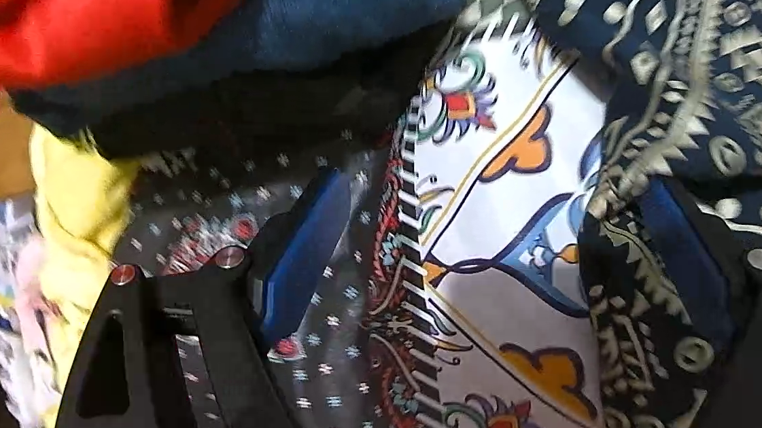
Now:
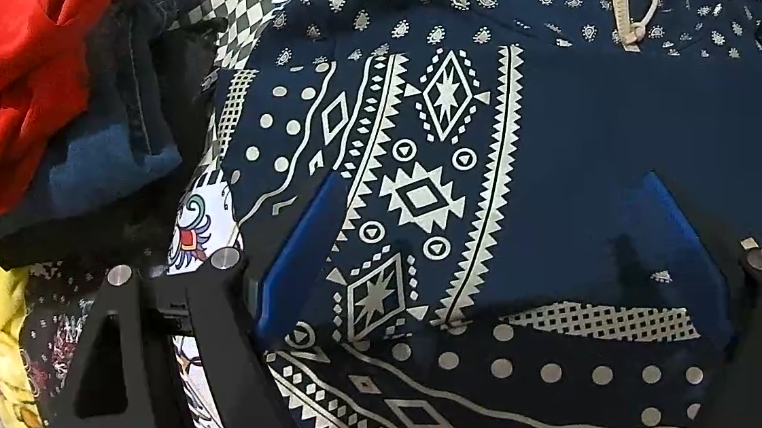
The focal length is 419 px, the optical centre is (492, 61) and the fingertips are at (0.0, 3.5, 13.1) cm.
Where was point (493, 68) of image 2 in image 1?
out of view
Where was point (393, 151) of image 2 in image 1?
[727, 13]
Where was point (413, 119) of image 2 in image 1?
out of view
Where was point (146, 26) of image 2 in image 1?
out of view
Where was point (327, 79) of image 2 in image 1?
out of view
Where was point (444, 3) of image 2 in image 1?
out of view
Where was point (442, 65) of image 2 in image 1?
out of view
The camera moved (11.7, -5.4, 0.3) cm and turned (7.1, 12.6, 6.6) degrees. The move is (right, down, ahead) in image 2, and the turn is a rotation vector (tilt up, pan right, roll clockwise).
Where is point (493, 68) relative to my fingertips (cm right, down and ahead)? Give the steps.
In image 1: out of view, so can't triangulate
Depth by eye ≈ 22.4 cm
Right of the camera = (x − centre x) × depth ÷ focal length = (493 − 492) × 22.4 ÷ 419 = 0.1 cm
Down from the camera = (y − centre y) × depth ÷ focal length = (68 − 61) × 22.4 ÷ 419 = 0.4 cm
Offset = (right, down, depth) − fingertips = (0.1, 0.4, 22.4) − (0.0, 3.5, 13.1) = (0.1, -3.1, 9.3) cm
Would closing now pinch that exact spot? no
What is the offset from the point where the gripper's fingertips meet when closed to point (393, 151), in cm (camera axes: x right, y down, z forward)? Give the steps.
In image 1: (727, 13)
Lens distortion: too large to triangulate
Depth by eye ≈ 19.4 cm
Right of the camera ≈ -4.8 cm
Down from the camera ≈ 4.3 cm
Offset = (right, down, depth) − fingertips = (-4.8, 4.3, 19.4) − (0.0, 3.5, 13.1) = (-4.8, 0.8, 6.3) cm
Would closing now pinch that exact spot? no
